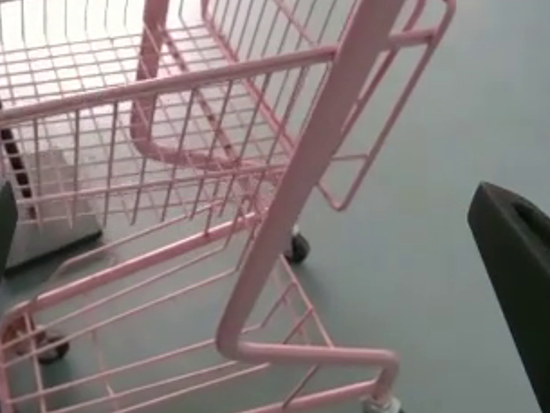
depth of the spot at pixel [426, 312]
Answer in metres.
Around 1.180m.

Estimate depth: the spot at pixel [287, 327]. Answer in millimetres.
1127mm.

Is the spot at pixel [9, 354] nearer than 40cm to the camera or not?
No

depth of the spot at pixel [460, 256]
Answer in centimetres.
Looks like 127.7cm.

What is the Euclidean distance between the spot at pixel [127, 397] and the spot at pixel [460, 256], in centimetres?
The distance is about 73.1cm.

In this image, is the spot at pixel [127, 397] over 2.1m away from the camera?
No

